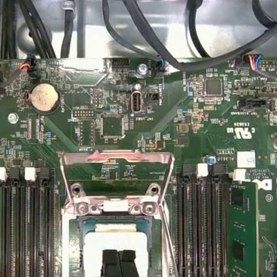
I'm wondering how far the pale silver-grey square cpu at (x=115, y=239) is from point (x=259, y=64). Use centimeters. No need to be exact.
A string stretched from point (x=259, y=64) to the pale silver-grey square cpu at (x=115, y=239) would measure 16 cm.

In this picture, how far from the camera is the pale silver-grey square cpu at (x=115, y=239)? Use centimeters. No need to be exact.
The depth of the pale silver-grey square cpu at (x=115, y=239) is 20 cm.

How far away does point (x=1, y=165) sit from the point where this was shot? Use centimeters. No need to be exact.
From the viewpoint of this photo, point (x=1, y=165) is 21 cm away.

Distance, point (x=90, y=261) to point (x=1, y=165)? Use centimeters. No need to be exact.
The estimated distance from point (x=1, y=165) to point (x=90, y=261) is 9 cm.

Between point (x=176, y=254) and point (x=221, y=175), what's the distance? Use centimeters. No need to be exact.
The straight-line distance between point (x=176, y=254) and point (x=221, y=175) is 6 cm.

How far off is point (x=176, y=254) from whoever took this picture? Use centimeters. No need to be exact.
The distance from the camera to point (x=176, y=254) is 21 cm.

